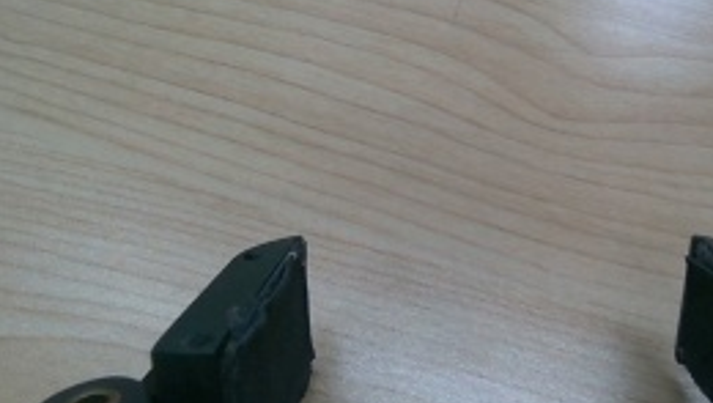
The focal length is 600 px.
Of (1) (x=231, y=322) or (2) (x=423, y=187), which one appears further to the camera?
(2) (x=423, y=187)

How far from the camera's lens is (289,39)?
0.161m

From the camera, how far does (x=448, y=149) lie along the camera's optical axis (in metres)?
0.136

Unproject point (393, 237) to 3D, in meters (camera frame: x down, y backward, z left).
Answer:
(0.007, -0.124, -0.008)

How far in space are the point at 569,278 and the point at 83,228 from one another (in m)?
0.100

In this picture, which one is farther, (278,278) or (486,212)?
(486,212)

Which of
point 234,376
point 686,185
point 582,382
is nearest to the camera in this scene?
point 234,376

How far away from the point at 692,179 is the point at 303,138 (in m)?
0.089

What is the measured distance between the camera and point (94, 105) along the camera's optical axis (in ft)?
0.500

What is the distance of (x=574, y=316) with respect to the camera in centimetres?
10.9

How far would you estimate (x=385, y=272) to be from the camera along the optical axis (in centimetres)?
11.9

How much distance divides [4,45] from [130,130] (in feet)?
0.157

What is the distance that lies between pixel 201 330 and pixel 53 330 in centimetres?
6.3

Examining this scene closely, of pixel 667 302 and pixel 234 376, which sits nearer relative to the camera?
pixel 234 376

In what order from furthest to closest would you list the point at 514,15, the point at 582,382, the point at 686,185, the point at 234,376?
the point at 514,15 → the point at 686,185 → the point at 582,382 → the point at 234,376

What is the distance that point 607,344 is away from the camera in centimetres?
10.6

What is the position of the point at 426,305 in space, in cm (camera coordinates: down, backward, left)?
(2.0, -11.4, -1.4)

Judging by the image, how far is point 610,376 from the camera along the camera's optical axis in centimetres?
10.2

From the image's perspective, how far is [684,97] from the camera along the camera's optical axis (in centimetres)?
13.9

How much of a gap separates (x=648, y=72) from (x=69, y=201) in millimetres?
138

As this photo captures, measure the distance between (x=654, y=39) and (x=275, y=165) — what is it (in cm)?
10.4

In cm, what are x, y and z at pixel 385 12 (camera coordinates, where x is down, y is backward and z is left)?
(-5.1, -16.4, -0.8)

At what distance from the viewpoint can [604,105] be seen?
140mm
